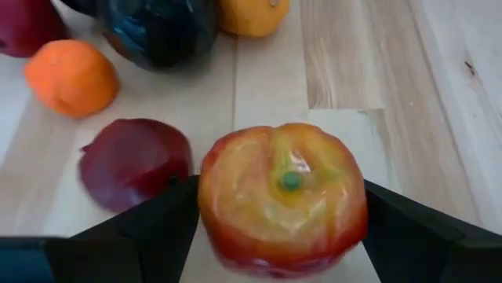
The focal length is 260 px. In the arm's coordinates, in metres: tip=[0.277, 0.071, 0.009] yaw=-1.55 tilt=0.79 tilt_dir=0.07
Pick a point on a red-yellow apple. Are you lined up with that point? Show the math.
Red-yellow apple: at (283, 199)
Spot straight below the gripper: (276, 186)
Offset right in the image ≈ 0.001 m
Offset up in the image ≈ -0.014 m
Image right, in the arm's axes = (cos(yaw), sin(yaw)) = (cos(-1.55), sin(-1.55)) = (0.021, -1.000)
Image up, in the arm's axes = (-sin(yaw), cos(yaw)) = (1.000, 0.021)
Move = offset right * image right + offset up * image up = 0.001 * (0.021, -1.000) + (-0.014) * (1.000, 0.021) = (-0.014, -0.001) m
Target = tip + move = (0.277, 0.071) + (-0.014, -0.001) = (0.263, 0.070) m
Distance to move = sqrt((-0.014)^2 + (-0.001)^2) = 0.014 m
Lined up (within 0.02 m)? 0.014 < 0.02, so yes
